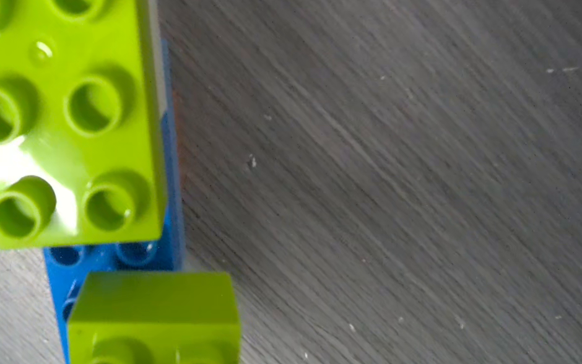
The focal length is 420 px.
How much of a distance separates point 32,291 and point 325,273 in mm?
111

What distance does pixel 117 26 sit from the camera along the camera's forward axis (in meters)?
0.056

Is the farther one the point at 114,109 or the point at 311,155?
the point at 311,155

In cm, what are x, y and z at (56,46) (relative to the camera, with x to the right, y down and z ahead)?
(-3.4, -1.9, 5.4)

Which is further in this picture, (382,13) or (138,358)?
(382,13)

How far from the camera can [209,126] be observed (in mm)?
143

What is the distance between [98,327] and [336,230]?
4.07 inches

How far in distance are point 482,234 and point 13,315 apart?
174 mm

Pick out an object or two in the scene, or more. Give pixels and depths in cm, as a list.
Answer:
- lime-green oblong brick (158, 345): 6.8 cm

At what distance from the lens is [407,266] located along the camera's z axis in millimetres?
164

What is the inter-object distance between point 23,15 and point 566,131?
6.60 inches

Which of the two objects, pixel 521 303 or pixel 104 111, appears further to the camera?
pixel 521 303

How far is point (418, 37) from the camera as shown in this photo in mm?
152

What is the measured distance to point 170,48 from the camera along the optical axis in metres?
0.137

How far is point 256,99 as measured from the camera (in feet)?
0.477

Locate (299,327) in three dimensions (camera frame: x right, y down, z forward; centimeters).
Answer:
(0.2, 5.0, 16.1)

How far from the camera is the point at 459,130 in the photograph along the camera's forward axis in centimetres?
15.9

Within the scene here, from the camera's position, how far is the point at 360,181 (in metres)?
0.156
